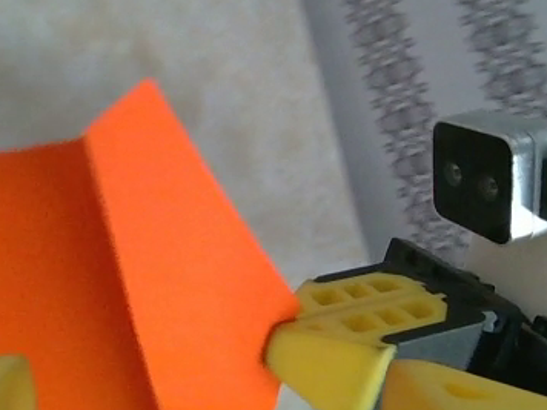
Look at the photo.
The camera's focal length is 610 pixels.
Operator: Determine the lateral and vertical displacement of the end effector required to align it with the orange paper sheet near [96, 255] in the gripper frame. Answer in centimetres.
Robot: Left 3.5 cm / down 3.6 cm
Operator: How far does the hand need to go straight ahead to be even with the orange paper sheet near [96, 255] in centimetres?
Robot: Approximately 8.9 cm
